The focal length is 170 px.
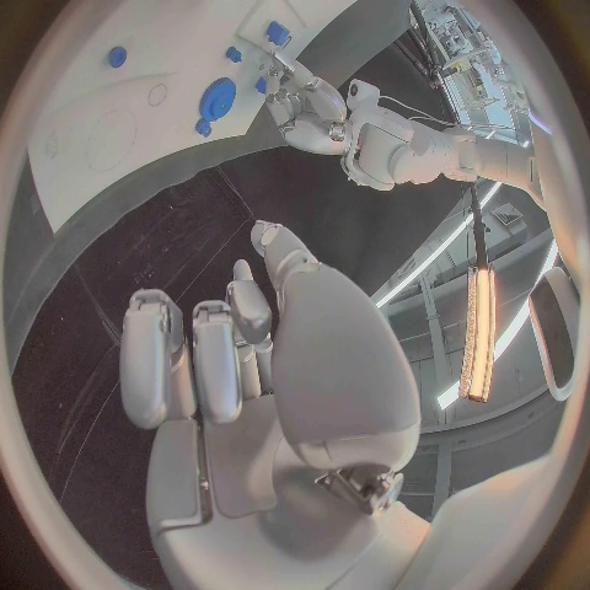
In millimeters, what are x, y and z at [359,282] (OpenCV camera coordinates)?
(543, -78, 1220)

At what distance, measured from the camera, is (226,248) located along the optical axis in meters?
0.829

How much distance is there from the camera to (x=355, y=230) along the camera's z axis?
1.031m

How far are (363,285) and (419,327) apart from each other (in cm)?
201.4

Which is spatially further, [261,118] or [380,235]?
[380,235]

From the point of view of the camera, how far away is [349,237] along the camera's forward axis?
3.463 ft

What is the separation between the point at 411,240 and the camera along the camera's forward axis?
1075 millimetres

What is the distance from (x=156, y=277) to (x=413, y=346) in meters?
3.350

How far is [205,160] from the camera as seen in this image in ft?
0.930

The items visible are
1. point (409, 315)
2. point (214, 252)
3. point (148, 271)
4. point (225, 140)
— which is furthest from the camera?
point (409, 315)

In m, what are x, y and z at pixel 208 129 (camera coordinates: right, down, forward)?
(-0.125, -0.203, 0.188)

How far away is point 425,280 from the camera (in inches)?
91.17

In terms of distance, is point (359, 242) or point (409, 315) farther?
point (409, 315)

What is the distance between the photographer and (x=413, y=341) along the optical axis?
2364 millimetres

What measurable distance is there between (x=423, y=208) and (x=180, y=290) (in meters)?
1.655

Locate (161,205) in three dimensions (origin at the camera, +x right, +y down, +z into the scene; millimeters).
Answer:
(-575, -320, 573)

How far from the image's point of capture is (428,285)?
224.6 cm

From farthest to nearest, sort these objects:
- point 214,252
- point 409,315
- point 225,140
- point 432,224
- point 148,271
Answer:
point 409,315 → point 432,224 → point 214,252 → point 148,271 → point 225,140

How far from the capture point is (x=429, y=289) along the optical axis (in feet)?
7.194

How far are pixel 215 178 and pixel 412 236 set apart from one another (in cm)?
139.8

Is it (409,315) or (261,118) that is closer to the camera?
(261,118)

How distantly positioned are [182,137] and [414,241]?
58.44 inches

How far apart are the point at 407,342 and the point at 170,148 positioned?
3.322m
